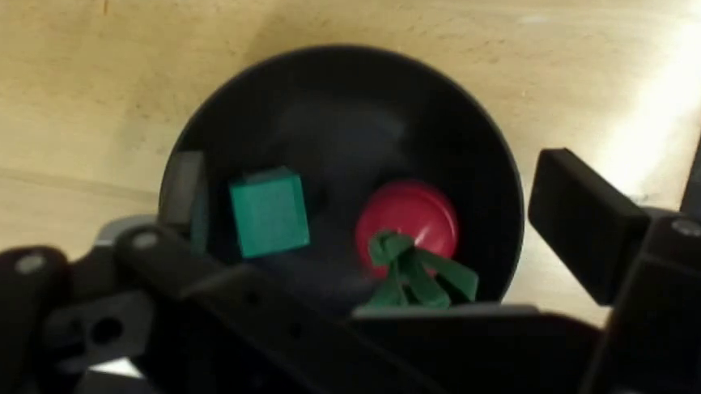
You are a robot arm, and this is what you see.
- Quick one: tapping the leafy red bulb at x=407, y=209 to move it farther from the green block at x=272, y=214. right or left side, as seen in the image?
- Left.
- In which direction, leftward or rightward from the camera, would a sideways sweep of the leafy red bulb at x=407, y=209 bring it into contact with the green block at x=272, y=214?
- Leftward.
